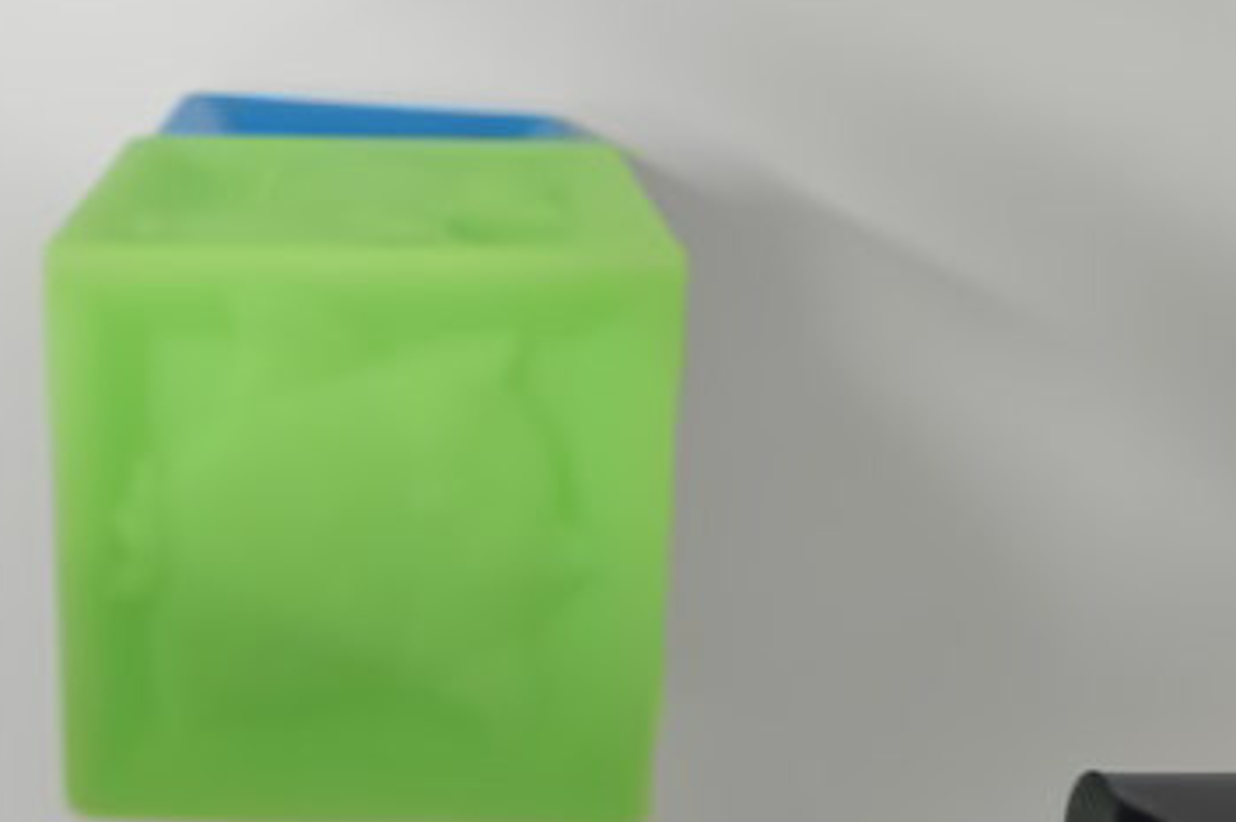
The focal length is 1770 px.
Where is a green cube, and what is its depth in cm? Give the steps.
Position in the image: (362, 376)
Endpoints: (58, 478), (671, 485)
Size in pixels = √((671 - 58)² + (485 - 478)²) = 613 px
Real size ≈ 5.3 cm
Distance from the camera = focal length · real size / size in pixels = 1770 · 5.3 / 613 = 15.3 cm
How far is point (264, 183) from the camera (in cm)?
17.8
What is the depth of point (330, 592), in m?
0.157
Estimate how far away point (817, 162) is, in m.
0.246
